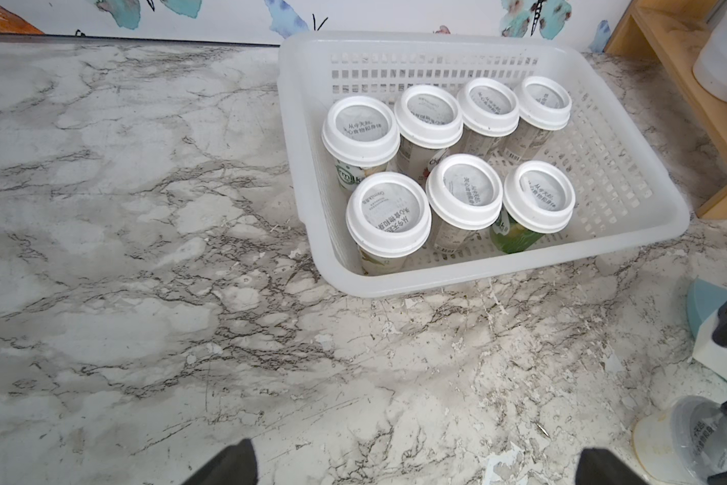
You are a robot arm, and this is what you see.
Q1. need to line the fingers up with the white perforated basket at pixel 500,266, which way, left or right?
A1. Right

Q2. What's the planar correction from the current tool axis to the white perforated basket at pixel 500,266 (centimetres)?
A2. Right 6.4 cm, down 2.5 cm

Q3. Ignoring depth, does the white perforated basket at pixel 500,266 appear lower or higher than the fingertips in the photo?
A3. Higher

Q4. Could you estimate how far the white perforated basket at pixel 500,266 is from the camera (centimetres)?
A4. ~25.2 cm

